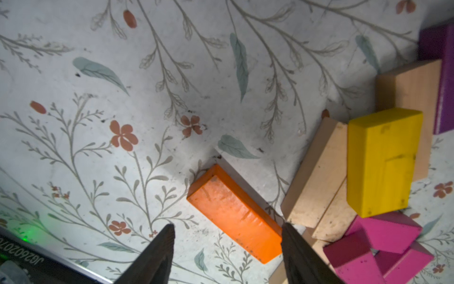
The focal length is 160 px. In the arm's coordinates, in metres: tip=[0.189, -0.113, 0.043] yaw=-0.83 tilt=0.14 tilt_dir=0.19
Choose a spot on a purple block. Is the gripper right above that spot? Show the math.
Purple block: at (399, 267)
Spot straight below the gripper: (225, 210)
Gap right in the image ≈ 0.155 m
Gap up in the image ≈ -0.067 m
Image right, in the arm's axes = (cos(yaw), sin(yaw)) = (cos(-0.83), sin(-0.83)) = (0.675, -0.738)
Image up, in the arm's axes = (-sin(yaw), cos(yaw)) = (0.738, 0.675)
Move = gap right · image right + gap up · image up = 0.155 · (0.675, -0.738) + (-0.067) · (0.738, 0.675) = (0.055, -0.160) m
Target = tip + move = (0.189, -0.113) + (0.055, -0.160) = (0.244, -0.273) m
Length of the move = √(0.055² + (-0.160)²) = 0.169 m
Lined up (within 0.02 m)? 0.169 ≥ 0.02, so no
